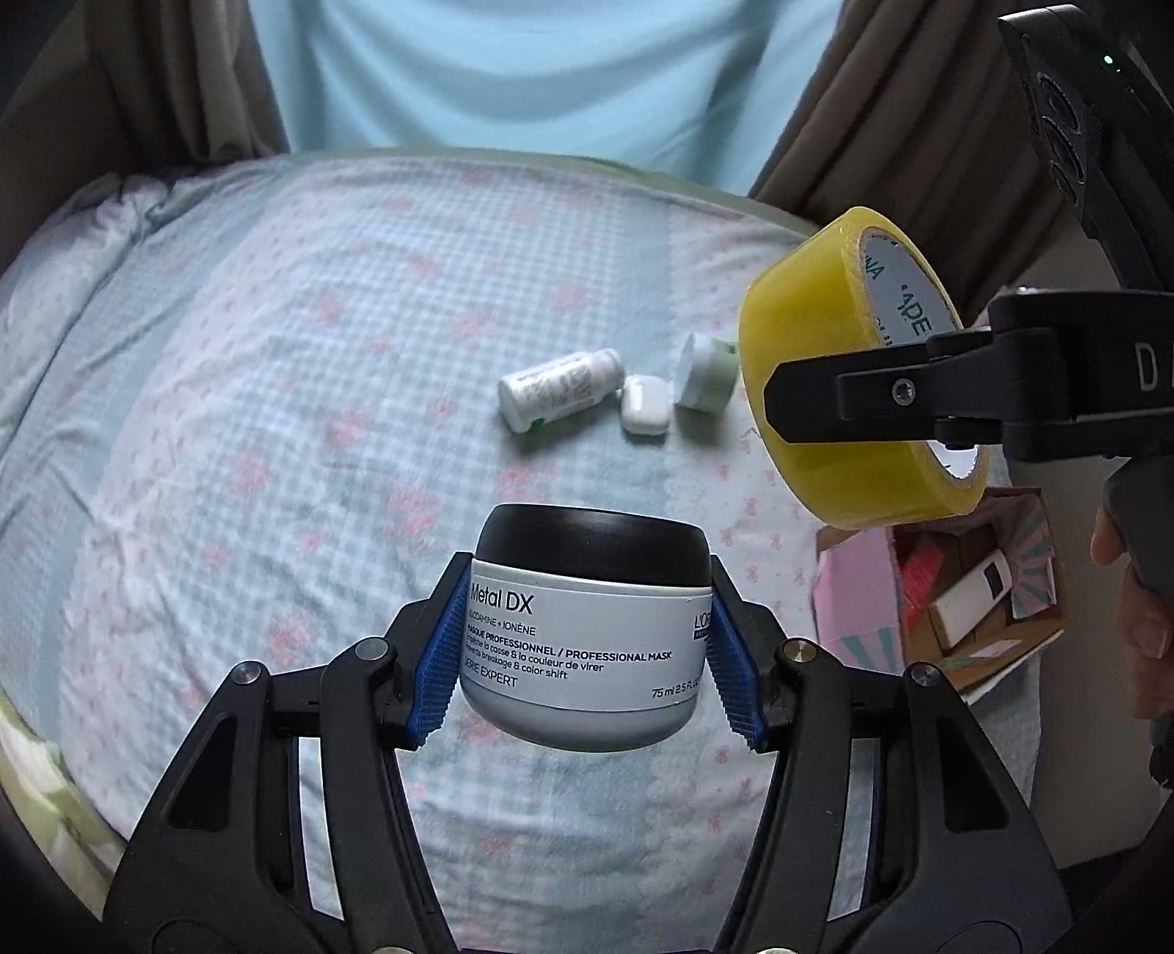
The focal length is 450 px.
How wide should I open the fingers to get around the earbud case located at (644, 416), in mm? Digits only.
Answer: 46
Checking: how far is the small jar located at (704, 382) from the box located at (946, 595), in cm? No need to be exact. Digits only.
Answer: 35
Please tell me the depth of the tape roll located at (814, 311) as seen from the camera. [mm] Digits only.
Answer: 96
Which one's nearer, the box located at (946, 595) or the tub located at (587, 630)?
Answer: tub
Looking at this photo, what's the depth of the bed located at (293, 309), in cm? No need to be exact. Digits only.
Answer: 41
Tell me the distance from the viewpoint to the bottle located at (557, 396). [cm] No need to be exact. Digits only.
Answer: 37
